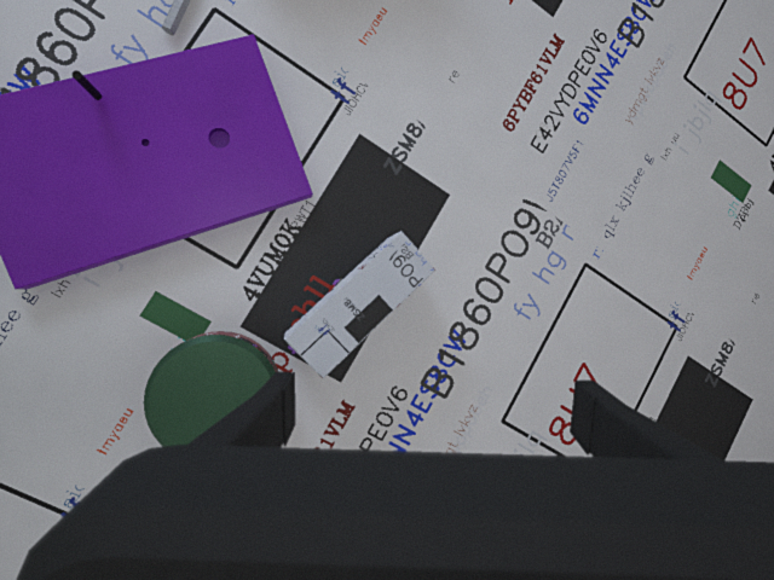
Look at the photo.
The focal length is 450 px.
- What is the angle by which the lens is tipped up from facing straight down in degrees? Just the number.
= 12
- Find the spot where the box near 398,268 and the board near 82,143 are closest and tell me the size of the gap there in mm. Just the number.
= 61
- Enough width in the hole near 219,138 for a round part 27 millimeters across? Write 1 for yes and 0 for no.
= 0
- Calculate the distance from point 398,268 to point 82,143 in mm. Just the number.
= 223
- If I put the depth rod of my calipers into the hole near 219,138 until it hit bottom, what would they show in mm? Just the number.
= 6
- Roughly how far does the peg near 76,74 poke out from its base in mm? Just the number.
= 30
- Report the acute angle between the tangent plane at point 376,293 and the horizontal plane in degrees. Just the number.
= 0
